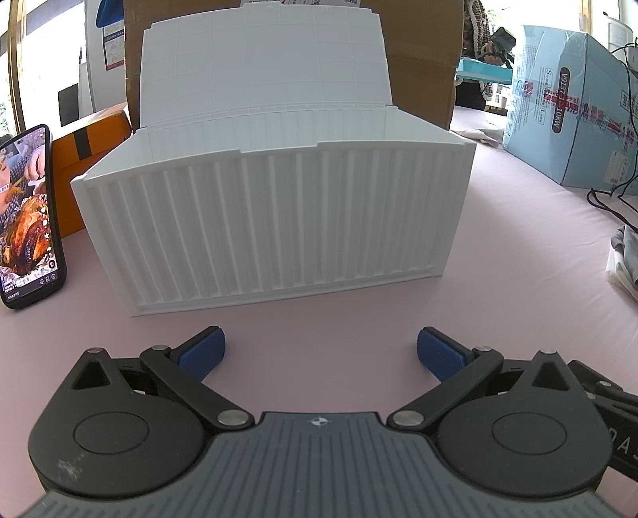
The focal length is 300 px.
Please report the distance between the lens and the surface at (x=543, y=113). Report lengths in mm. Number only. 367
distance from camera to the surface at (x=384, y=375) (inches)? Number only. 5.4
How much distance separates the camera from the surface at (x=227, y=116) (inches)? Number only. 8.0
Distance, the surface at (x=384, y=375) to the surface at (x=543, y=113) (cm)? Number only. 53.3
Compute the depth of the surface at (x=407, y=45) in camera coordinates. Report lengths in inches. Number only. 11.0
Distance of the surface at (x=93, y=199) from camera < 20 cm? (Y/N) Y
